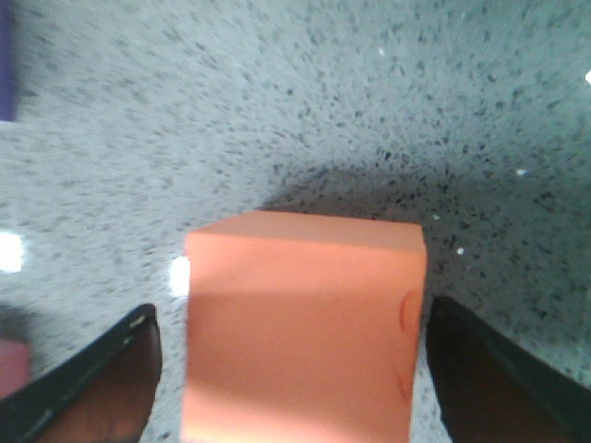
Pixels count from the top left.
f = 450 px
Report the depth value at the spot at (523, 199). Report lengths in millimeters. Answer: It's about 156 mm away.
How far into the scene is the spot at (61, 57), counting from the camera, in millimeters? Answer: 188 mm or so.
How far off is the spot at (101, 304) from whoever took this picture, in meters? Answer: Its depth is about 0.195 m.
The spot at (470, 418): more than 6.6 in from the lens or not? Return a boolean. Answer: false
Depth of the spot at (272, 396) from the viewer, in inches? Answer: Close to 4.7 in.
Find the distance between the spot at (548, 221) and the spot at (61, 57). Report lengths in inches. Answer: It's about 7.7 in.
